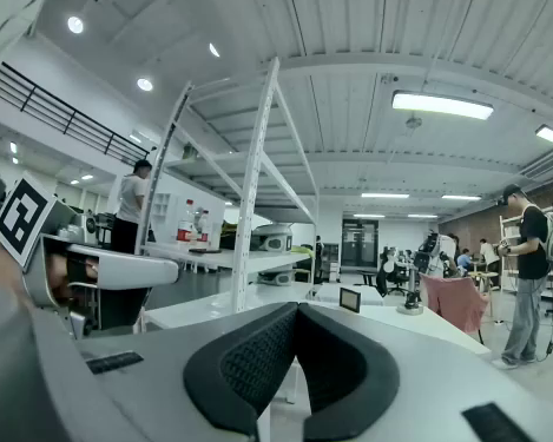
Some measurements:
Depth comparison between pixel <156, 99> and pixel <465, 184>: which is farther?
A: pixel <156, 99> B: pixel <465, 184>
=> B
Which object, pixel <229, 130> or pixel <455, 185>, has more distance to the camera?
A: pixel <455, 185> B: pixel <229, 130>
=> A
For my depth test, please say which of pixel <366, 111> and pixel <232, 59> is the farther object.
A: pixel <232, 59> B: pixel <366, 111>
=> B
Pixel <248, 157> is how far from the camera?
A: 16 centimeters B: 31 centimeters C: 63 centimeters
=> C
